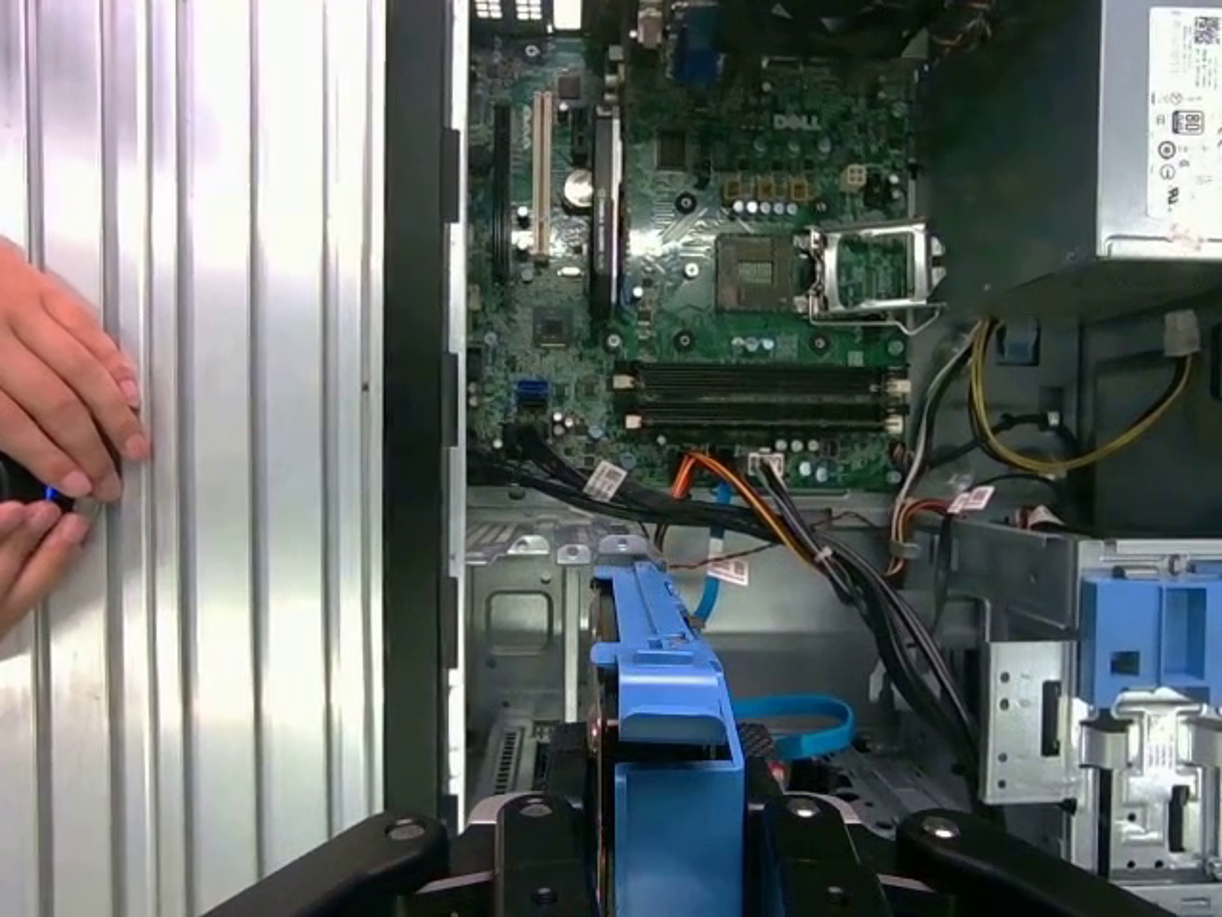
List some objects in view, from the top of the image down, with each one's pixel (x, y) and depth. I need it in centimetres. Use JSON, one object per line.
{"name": "gray power supply", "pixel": [1074, 161], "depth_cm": 29.3}
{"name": "green motherboard", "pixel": [638, 272], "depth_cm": 41.2}
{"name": "blue plastic drive bracket", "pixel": [1165, 631], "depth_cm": 27.1}
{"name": "blue plastic drive bracket", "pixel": [680, 768], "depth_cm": 12.3}

